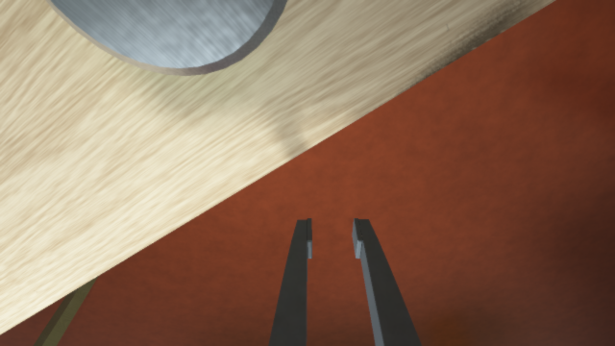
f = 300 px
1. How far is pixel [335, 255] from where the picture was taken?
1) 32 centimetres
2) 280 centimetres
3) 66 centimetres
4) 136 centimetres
4)
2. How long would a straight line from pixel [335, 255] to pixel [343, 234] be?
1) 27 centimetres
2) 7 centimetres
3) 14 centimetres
3)
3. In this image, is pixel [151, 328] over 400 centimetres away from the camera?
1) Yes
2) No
2)
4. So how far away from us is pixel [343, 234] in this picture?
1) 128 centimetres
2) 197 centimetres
1)
